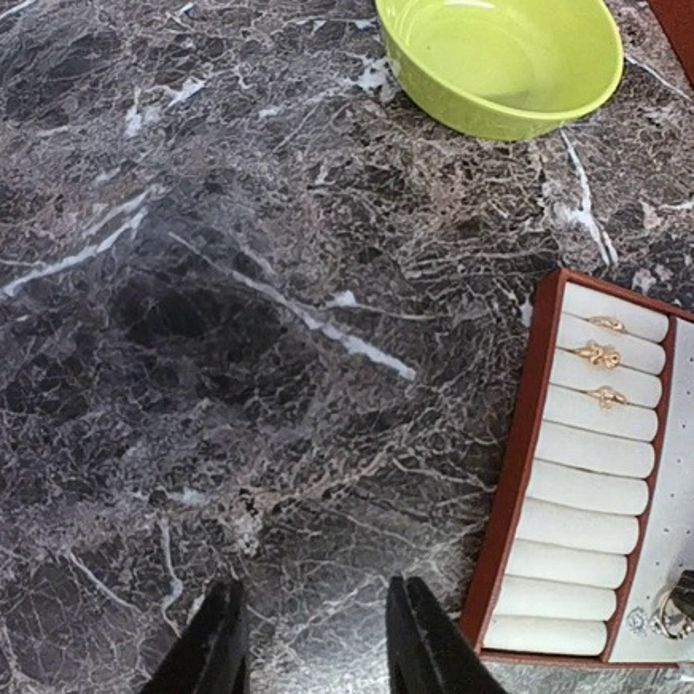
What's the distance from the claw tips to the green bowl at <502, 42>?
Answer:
257 mm.
